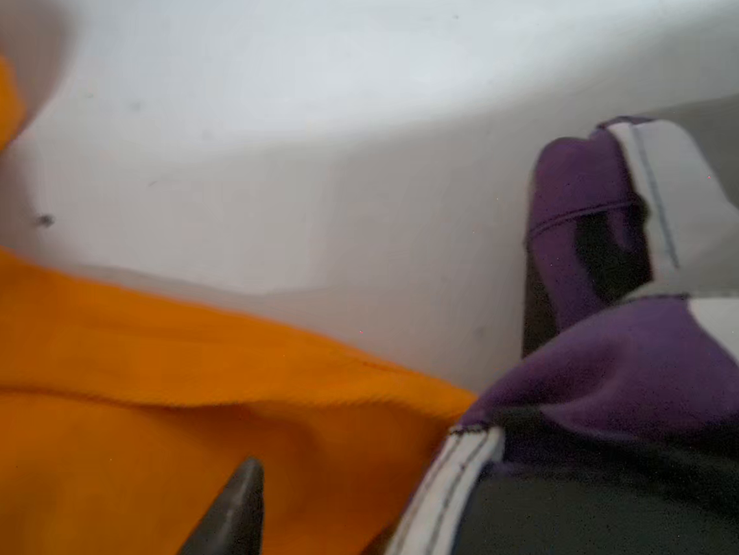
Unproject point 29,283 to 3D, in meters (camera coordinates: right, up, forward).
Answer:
(-0.104, -0.001, 0.133)

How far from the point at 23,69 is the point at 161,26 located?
52 millimetres

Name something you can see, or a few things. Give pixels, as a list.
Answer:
- waistband [426, 517]

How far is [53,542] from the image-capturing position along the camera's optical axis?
11.7cm

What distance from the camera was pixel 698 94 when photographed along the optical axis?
14.9 cm

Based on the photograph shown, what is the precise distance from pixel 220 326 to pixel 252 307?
16 millimetres

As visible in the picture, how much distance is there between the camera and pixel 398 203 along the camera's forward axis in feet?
0.484

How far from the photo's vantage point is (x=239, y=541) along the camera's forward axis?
3.15 inches

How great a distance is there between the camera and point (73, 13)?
0.502 ft

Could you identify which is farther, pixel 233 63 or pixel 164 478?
pixel 233 63

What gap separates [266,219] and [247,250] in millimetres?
11

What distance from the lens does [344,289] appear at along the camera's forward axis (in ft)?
0.479

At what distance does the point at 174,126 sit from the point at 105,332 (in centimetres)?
6.9

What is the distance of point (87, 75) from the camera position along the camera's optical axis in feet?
0.499

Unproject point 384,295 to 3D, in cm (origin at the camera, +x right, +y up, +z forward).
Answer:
(0.5, -0.5, 14.6)

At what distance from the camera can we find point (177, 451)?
0.128 meters

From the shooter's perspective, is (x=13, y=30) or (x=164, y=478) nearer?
(x=164, y=478)
